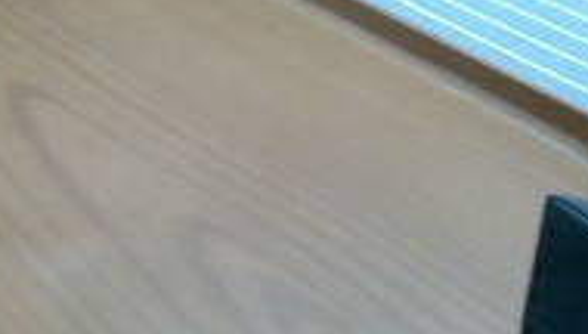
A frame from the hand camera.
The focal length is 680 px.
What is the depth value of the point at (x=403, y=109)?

263 mm

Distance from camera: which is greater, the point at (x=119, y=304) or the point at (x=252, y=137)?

The point at (x=252, y=137)

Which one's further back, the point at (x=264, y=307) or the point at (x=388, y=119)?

The point at (x=388, y=119)

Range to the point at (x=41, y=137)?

248 mm

